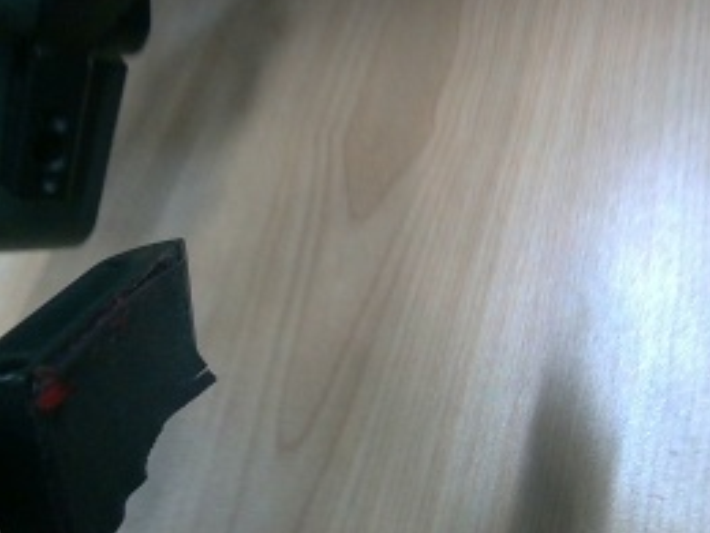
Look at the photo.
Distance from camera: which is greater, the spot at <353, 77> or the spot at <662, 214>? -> the spot at <353, 77>
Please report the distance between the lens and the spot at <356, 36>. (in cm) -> approx. 17.4 cm
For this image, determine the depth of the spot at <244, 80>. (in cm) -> approx. 17.3 cm
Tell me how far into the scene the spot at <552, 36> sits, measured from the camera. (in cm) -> approx. 16.7 cm
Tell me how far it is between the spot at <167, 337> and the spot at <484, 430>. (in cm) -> approx. 7.7 cm
